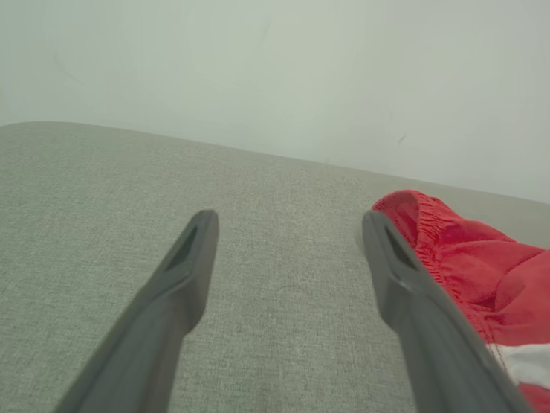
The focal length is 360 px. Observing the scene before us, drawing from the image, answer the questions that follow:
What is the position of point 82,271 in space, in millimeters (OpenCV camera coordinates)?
(-128, 43, 241)

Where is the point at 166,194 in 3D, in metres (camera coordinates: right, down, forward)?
(-0.099, -0.011, 0.331)

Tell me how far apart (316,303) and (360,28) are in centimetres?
47.7

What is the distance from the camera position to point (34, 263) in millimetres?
240

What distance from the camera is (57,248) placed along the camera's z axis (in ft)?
0.83

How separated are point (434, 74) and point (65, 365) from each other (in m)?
0.63

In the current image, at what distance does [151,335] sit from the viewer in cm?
6.9

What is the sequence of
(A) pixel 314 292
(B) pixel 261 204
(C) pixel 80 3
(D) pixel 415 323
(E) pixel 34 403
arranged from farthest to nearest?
(C) pixel 80 3 > (B) pixel 261 204 > (A) pixel 314 292 > (E) pixel 34 403 > (D) pixel 415 323

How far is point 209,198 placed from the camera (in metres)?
0.33

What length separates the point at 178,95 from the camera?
2.003 feet

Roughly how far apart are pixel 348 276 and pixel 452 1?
1.635 ft

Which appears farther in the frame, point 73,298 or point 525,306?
point 73,298

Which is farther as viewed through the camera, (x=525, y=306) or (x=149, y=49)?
(x=149, y=49)

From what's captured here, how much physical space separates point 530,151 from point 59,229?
0.75 metres

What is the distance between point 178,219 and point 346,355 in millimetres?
169

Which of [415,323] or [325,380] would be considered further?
[325,380]

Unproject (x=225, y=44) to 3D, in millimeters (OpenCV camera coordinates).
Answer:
(-77, -256, 571)

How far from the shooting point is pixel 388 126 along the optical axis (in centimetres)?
63.7

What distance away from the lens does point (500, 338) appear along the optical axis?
188 mm

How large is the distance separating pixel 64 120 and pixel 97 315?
0.54 meters

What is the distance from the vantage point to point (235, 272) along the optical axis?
25.7cm

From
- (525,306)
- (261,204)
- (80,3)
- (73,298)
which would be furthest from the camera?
(80,3)

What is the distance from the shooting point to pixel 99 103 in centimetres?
61.5
